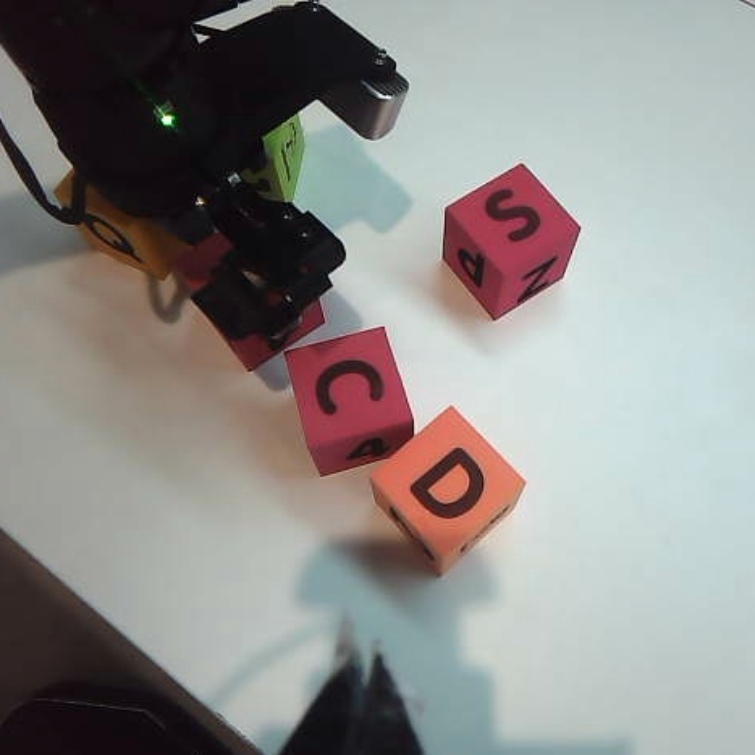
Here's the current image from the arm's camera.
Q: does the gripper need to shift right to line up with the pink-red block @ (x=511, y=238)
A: yep
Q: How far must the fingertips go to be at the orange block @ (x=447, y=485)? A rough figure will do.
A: 23 cm from the fingertips.
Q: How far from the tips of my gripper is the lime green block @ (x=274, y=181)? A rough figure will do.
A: Something like 35 cm.
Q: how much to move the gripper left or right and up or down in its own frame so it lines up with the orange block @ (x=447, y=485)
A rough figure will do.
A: The sideways and vertical offset from the gripper's axis to the orange block @ (x=447, y=485) is 1 cm to the right and 13 cm down.
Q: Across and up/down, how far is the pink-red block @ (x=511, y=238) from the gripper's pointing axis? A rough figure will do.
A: The gripper should go 4 cm to the right and 5 cm down.
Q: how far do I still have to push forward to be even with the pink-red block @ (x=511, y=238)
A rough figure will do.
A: About 30 cm along the axis.
